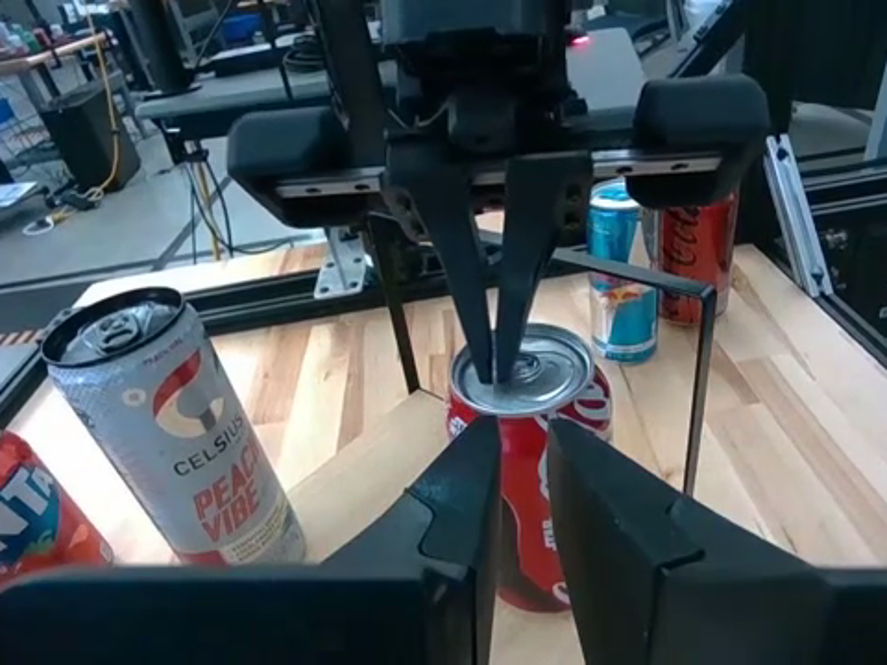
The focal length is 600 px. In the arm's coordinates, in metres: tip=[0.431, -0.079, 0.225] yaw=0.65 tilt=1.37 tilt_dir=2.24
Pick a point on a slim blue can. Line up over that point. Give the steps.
Slim blue can: pixel (621, 224)
Going straight down, the gripper lands: below the picture
Error right in the picture ≈ 0.084 m
Error up in the picture ≈ 0.308 m
Picture right, in the arm's axes = (cos(yaw), sin(yaw)) = (cos(0.65), sin(0.65)) = (0.796, 0.605)
Picture up, in the arm's axes = (-sin(yaw), cos(yaw)) = (-0.605, 0.796)
Move = error right × picture right + error up × picture up = 0.084 × (0.796, 0.605) + 0.308 × (-0.605, 0.796) = (-0.119, 0.296) m
New position = tip + move = (0.431, -0.079) + (-0.119, 0.296) = (0.312, 0.217) m
Length of the move = √((-0.119)² + 0.296²) = 0.319 m
Already lined up (within 0.02 m)? 0.319 ≥ 0.02, so no
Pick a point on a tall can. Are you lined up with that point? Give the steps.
Tall can: pixel (137, 372)
Going straight down, the gripper lands: below the picture
Error right in the picture ≈ -0.139 m
Error up in the picture ≈ 0.097 m
Picture right, in the arm's axes = (cos(yaw), sin(yaw)) = (cos(0.65), sin(0.65)) = (0.796, 0.605)
Picture up, in the arm's axes = (-sin(yaw), cos(yaw)) = (-0.605, 0.796)
Move = error right × picture right + error up × picture up = -0.139 × (0.796, 0.605) + 0.097 × (-0.605, 0.796) = (-0.169, -0.007) m
New position = tip + move = (0.431, -0.079) + (-0.169, -0.007) = (0.262, -0.086) m
Length of the move = √((-0.169)² + (-0.007)²) = 0.169 m
Lined up (within 0.02 m)? 0.169 ≥ 0.02, so no
